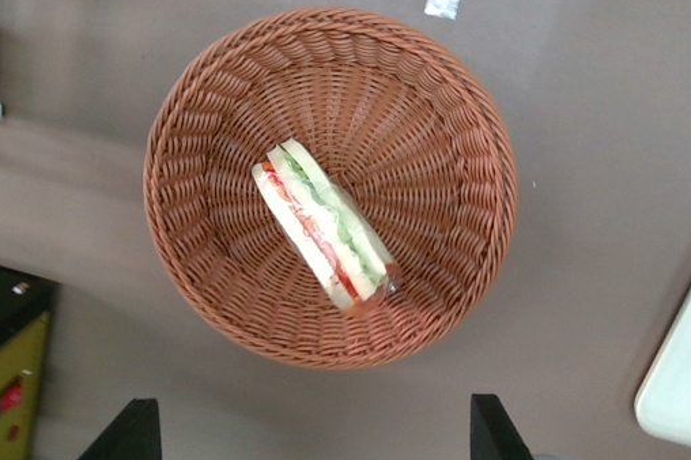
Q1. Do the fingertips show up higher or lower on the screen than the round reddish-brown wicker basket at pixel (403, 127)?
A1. lower

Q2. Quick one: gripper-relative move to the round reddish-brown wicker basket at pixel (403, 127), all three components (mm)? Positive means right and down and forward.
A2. 57, -74, 293

